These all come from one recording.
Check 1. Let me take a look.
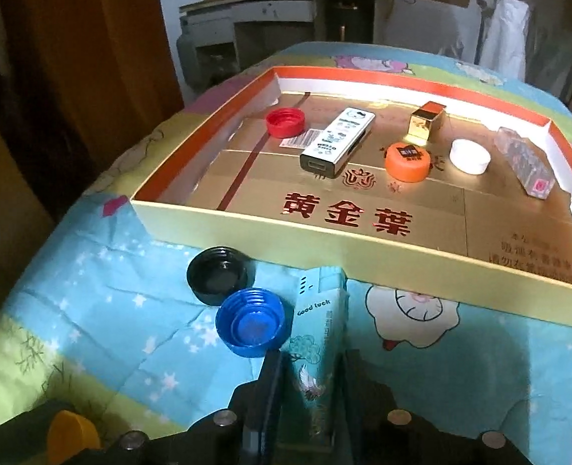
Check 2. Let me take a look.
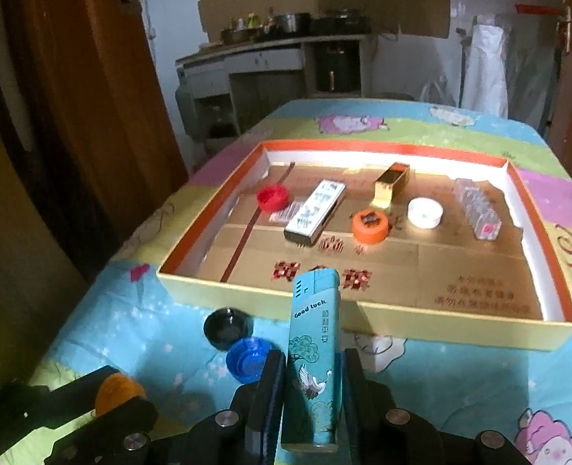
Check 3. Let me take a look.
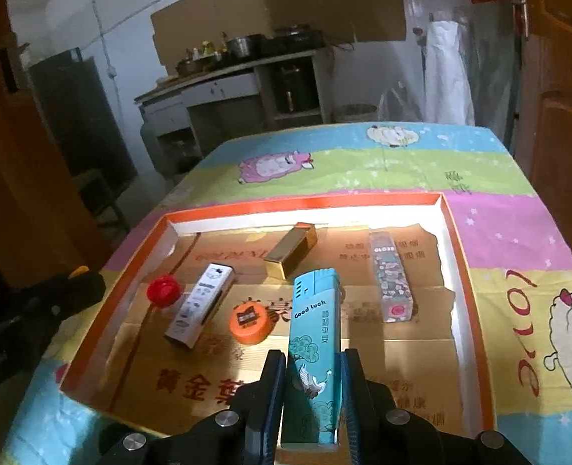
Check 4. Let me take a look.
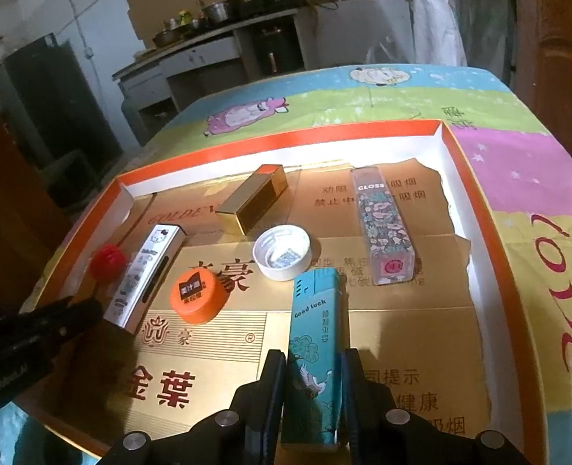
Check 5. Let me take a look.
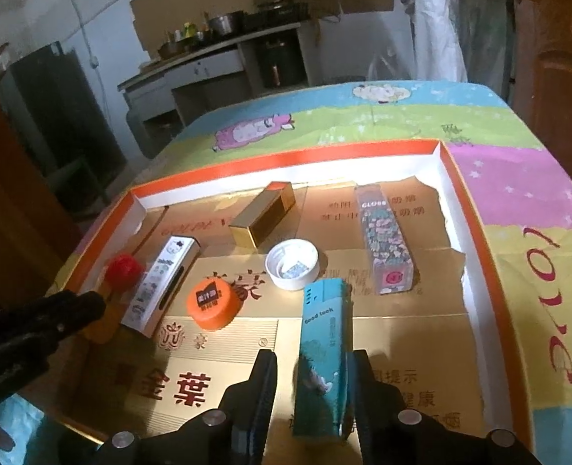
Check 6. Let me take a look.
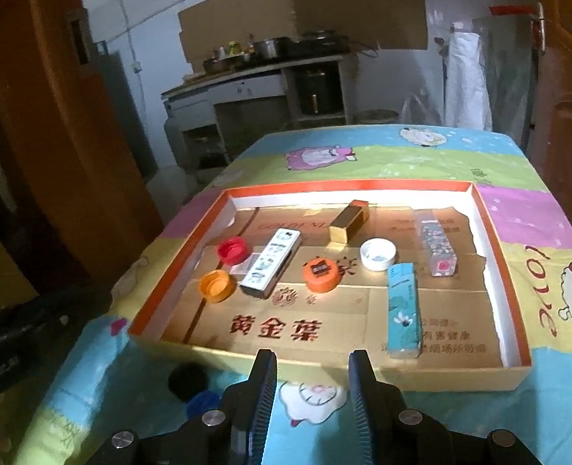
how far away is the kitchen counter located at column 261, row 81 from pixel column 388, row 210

roughly 159.5 cm

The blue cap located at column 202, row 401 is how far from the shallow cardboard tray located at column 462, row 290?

roughly 21.8 cm

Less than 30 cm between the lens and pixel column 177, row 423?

yes

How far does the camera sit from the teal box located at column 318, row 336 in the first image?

roughly 11.8 cm

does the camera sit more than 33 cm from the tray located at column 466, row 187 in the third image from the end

no

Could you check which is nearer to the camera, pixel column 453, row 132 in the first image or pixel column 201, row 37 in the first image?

pixel column 453, row 132 in the first image

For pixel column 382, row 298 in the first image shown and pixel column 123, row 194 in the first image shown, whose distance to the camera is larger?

pixel column 123, row 194 in the first image shown

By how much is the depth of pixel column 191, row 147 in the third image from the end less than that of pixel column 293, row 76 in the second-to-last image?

122.3 cm

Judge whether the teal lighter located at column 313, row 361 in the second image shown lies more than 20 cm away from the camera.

no

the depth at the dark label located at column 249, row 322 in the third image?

roughly 20.8 cm

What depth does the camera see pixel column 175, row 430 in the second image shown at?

roughly 15.3 cm

